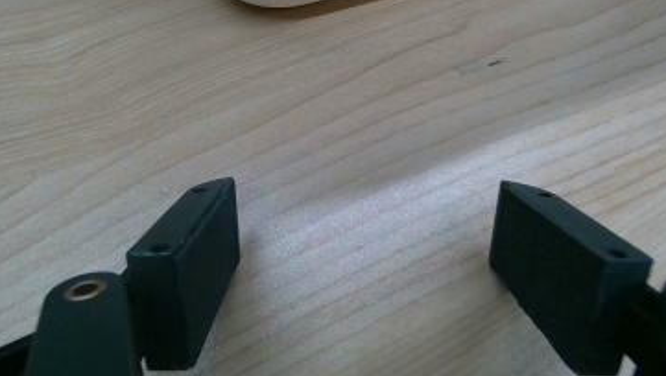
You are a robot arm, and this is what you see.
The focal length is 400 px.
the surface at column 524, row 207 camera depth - 8cm
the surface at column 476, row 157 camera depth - 12cm
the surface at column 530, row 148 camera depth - 12cm
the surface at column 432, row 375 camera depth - 9cm
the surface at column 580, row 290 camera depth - 6cm
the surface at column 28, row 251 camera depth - 11cm
